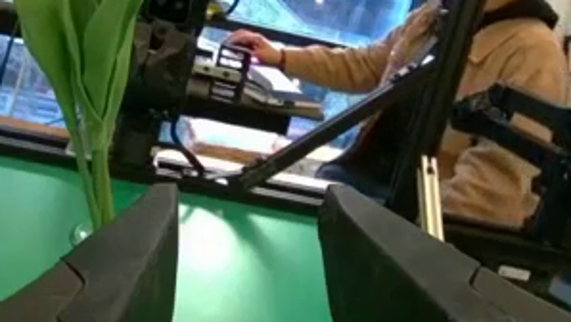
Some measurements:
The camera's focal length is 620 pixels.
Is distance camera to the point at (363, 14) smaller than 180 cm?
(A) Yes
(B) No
(B)
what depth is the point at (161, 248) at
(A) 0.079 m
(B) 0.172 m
(A)
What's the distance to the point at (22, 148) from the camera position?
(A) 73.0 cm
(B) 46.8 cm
(A)
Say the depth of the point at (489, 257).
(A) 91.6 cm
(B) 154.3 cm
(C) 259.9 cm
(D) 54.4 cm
(A)
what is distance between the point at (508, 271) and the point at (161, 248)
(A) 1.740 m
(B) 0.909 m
(B)
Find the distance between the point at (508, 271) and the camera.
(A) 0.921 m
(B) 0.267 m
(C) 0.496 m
(A)
